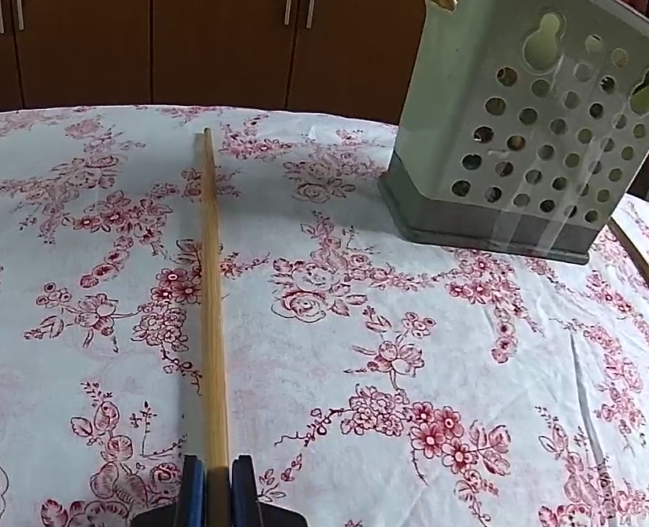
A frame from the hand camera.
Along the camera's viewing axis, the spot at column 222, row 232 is 19.9 centimeters out.
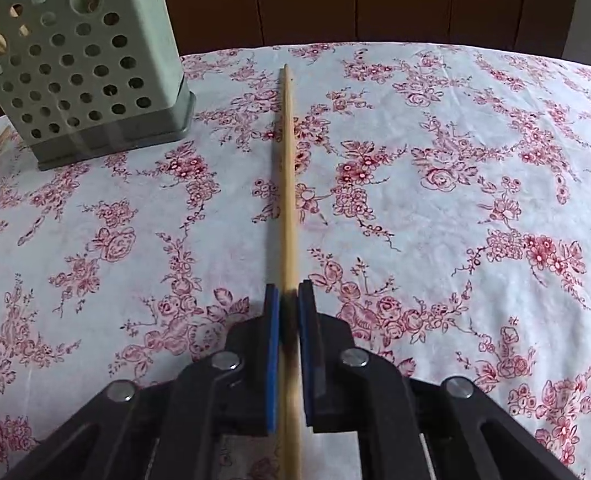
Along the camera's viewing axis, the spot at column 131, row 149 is 19.9 centimeters out.
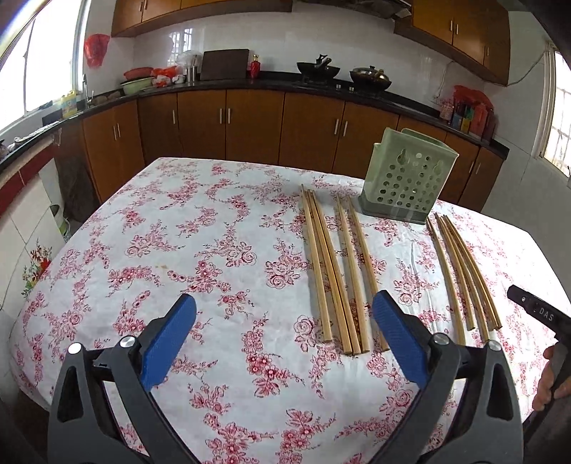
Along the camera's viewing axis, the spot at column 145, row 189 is 32.2 centimeters out.
